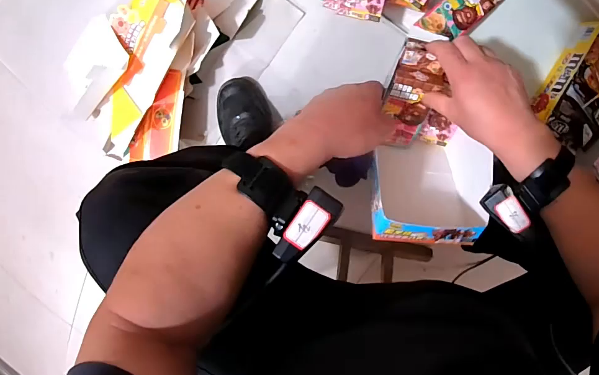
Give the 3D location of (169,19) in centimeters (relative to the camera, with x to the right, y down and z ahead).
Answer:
(-26.6, -31.1, 66.5)

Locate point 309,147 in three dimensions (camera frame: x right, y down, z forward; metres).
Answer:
(0.009, -0.033, 0.322)

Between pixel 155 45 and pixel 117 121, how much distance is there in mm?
178

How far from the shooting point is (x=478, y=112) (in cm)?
34.6

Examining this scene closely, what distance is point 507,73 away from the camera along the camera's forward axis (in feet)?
1.126

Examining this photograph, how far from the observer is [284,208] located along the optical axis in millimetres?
319

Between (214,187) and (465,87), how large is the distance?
26.0 centimetres

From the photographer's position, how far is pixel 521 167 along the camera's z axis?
1.084ft

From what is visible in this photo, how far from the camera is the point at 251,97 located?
734mm

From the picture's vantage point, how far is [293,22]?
0.714 meters

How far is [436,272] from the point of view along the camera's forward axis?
0.877m

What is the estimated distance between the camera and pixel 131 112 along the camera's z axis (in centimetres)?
72.4

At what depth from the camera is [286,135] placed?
1.073ft

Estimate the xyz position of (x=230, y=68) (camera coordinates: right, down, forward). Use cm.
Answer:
(-14.6, -23.6, 74.6)
